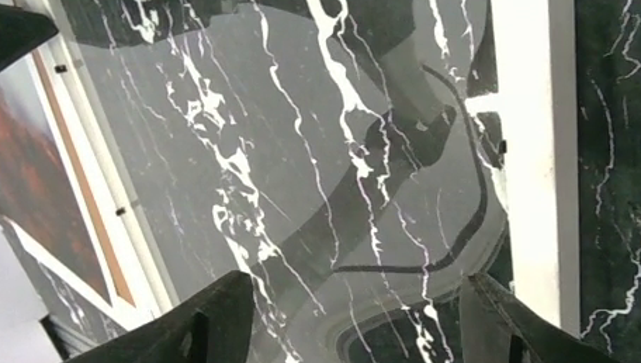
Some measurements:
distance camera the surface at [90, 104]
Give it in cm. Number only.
41.4
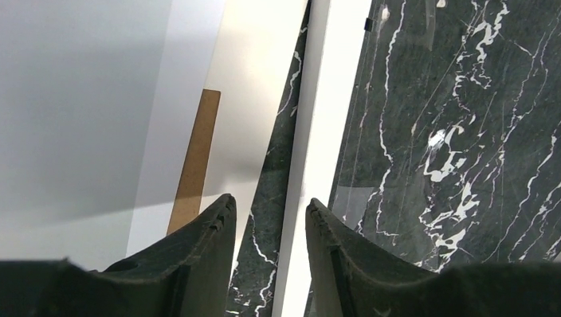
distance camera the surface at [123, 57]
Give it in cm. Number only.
11.0
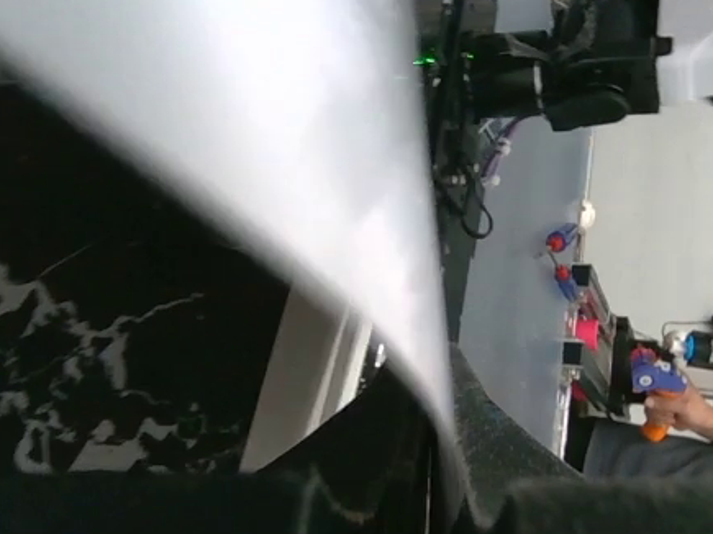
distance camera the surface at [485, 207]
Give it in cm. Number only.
59.2
